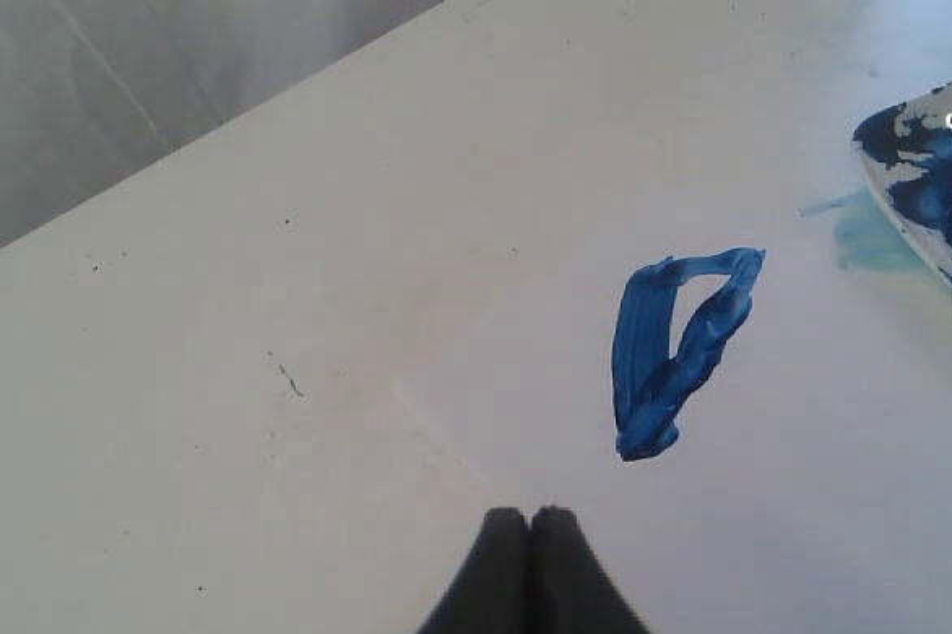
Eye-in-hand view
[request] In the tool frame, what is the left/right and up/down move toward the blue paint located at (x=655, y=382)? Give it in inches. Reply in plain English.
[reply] The sideways and vertical offset from the gripper's axis to the blue paint located at (x=655, y=382) is 2.6 inches to the right and 3.0 inches down.
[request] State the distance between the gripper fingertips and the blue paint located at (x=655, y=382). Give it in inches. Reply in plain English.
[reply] approx 10.9 inches
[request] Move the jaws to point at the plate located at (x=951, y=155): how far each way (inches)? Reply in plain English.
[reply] 8.6 inches to the right and 0.9 inches up to line up with the plate located at (x=951, y=155).
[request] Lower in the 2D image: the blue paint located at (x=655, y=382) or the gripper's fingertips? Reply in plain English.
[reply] In the 2D image, the gripper's fingertips appear lower than the blue paint located at (x=655, y=382).
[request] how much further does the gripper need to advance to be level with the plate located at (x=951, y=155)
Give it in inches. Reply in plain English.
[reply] The plate located at (x=951, y=155): 12.5 inches.
